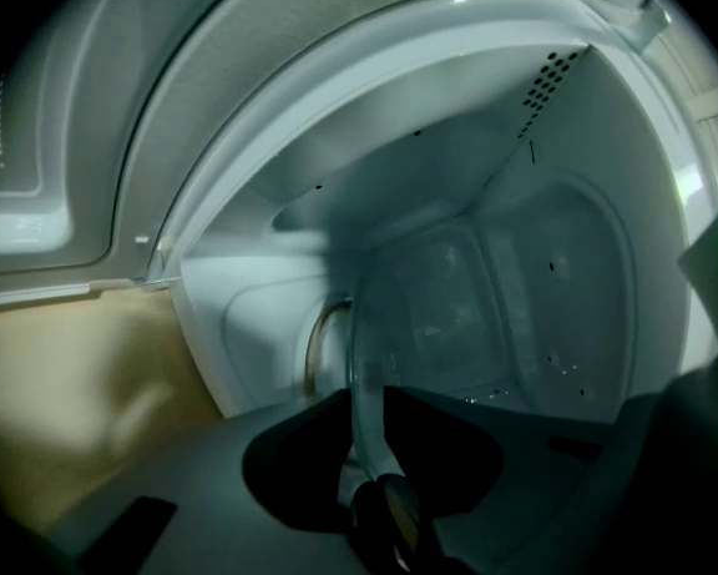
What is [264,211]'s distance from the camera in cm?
7.3

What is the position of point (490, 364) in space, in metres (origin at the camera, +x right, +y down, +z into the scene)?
(0.211, 0.124, 0.247)

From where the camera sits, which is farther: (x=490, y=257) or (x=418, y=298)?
(x=418, y=298)

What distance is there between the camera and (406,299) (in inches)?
11.05

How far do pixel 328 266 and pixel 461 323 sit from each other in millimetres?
215

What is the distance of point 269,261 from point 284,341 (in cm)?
5.4

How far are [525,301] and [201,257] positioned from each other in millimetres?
285

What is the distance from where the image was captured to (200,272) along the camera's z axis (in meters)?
0.076

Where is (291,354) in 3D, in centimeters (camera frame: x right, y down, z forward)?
(-4.6, 4.4, 11.7)

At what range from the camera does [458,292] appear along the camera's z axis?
257 mm

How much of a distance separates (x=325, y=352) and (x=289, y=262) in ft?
0.259

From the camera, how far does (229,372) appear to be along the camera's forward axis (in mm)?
77

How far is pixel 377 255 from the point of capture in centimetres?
28.8

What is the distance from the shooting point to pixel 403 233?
25.9 centimetres

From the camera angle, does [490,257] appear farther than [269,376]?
Yes

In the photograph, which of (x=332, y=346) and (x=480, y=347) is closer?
(x=332, y=346)

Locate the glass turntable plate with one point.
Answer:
(378,331)

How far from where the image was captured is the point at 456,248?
0.251 metres
